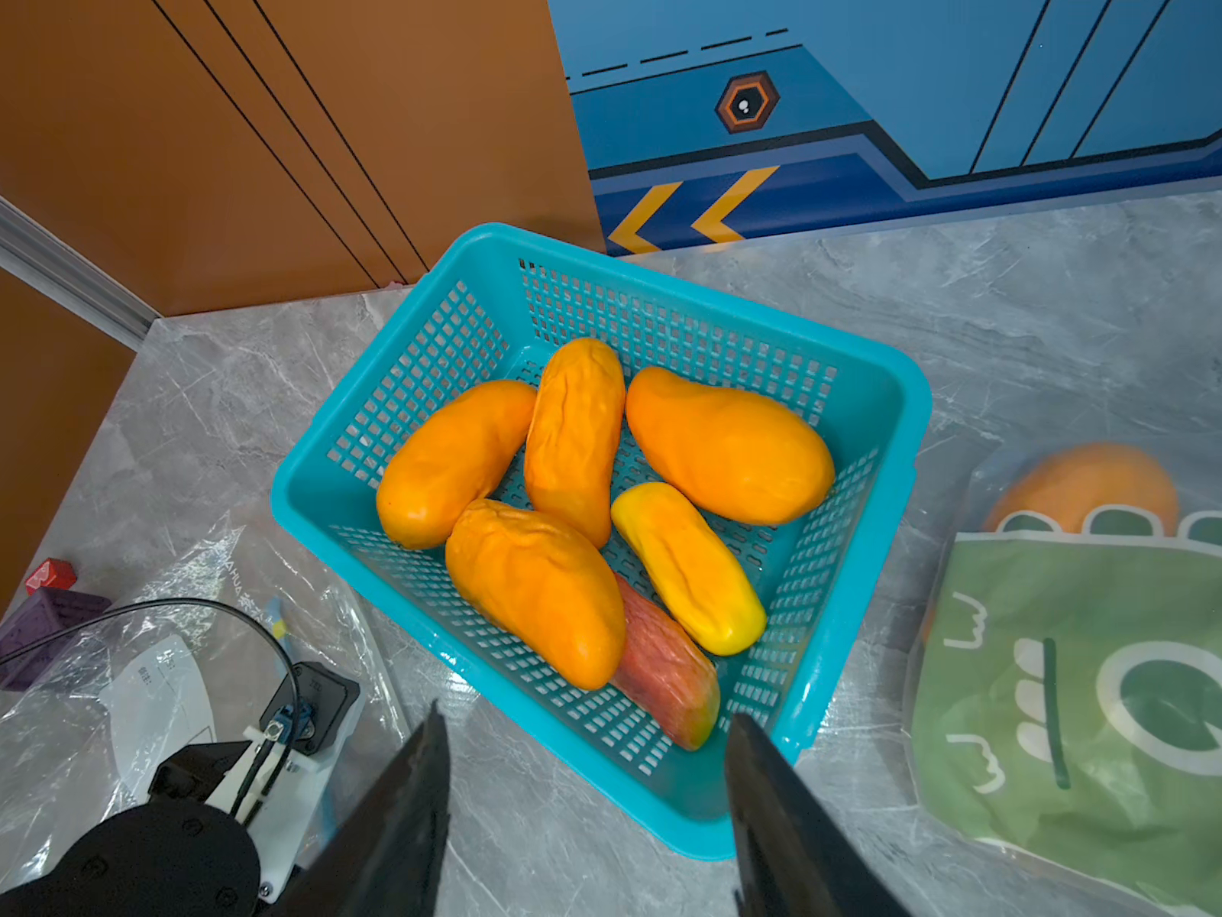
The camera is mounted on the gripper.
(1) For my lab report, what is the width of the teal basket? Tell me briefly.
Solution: Looks like 35.5 centimeters.
